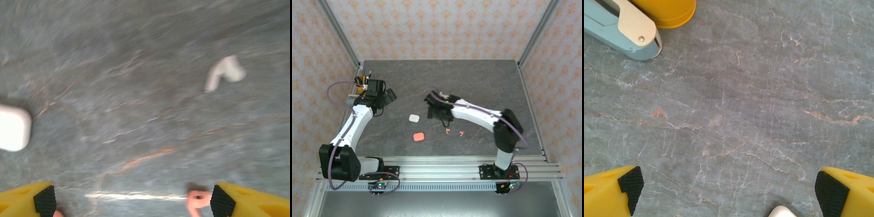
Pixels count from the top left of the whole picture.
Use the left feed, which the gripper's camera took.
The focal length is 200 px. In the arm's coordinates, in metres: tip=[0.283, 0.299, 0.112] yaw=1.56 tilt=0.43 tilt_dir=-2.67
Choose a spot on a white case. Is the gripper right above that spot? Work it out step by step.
White case: at (2, 126)
Going straight down, the gripper lands at: (153, 147)
Gap right in the image ≈ -0.148 m
Gap up in the image ≈ 0.019 m
Image right, in the arm's axes = (cos(yaw), sin(yaw)) = (cos(1.56), sin(1.56)) = (0.011, 1.000)
Image up, in the arm's axes = (-sin(yaw), cos(yaw)) = (-1.000, 0.011)
Move = gap right × image right + gap up × image up = -0.148 × (0.011, 1.000) + 0.019 × (-1.000, 0.011) = (-0.021, -0.148) m
Target = tip + move = (0.283, 0.299) + (-0.021, -0.148) = (0.262, 0.151) m
Length of the move = √((-0.021)² + (-0.148)²) = 0.149 m
Lined up (within 0.02 m)? 0.149 ≥ 0.02, so no
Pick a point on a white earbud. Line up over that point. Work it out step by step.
White earbud: at (225, 72)
Going straight down, the gripper lands at: (153, 147)
Gap right in the image ≈ 0.060 m
Gap up in the image ≈ 0.068 m
Image right, in the arm's axes = (cos(yaw), sin(yaw)) = (cos(1.56), sin(1.56)) = (0.011, 1.000)
Image up, in the arm's axes = (-sin(yaw), cos(yaw)) = (-1.000, 0.011)
Move = gap right × image right + gap up × image up = 0.060 × (0.011, 1.000) + 0.068 × (-1.000, 0.011) = (-0.067, 0.061) m
Target = tip + move = (0.283, 0.299) + (-0.067, 0.061) = (0.216, 0.360) m
Length of the move = √((-0.067)² + 0.061²) = 0.091 m
Lined up already (within 0.02 m)? 0.091 ≥ 0.02, so no
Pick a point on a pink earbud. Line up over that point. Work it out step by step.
Pink earbud: at (198, 201)
Going straight down, the gripper lands at: (153, 147)
Gap right in the image ≈ 0.040 m
Gap up in the image ≈ -0.045 m
Image right, in the arm's axes = (cos(yaw), sin(yaw)) = (cos(1.56), sin(1.56)) = (0.011, 1.000)
Image up, in the arm's axes = (-sin(yaw), cos(yaw)) = (-1.000, 0.011)
Move = gap right × image right + gap up × image up = 0.040 × (0.011, 1.000) + (-0.045) × (-1.000, 0.011) = (0.045, 0.040) m
Target = tip + move = (0.283, 0.299) + (0.045, 0.040) = (0.328, 0.339) m
Length of the move = √(0.045² + 0.040²) = 0.060 m
Lined up already (within 0.02 m)? 0.060 ≥ 0.02, so no
